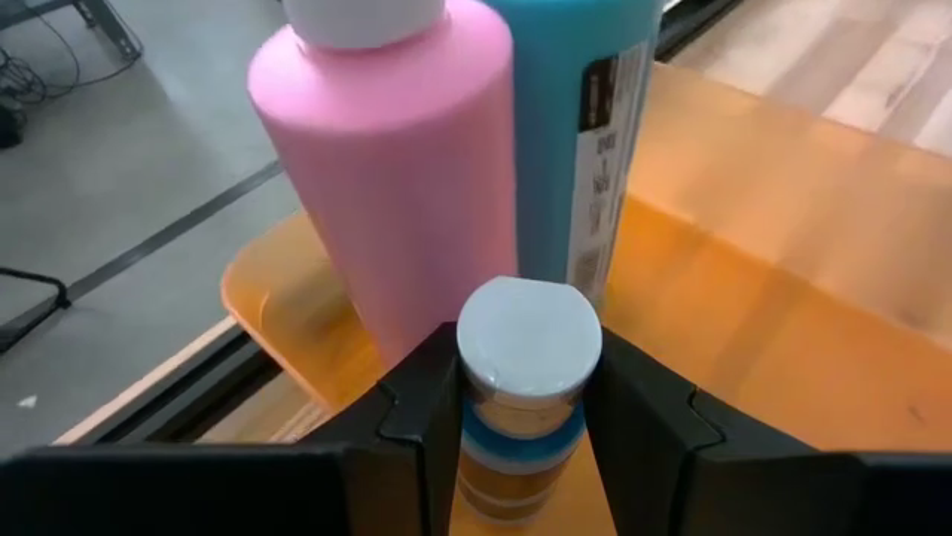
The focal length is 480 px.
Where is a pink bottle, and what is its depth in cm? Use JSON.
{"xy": [381, 76], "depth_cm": 7.3}
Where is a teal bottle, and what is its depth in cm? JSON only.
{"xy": [583, 37], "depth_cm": 10.0}
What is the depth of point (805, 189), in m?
0.189
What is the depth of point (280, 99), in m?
0.077
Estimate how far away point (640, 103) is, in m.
0.123
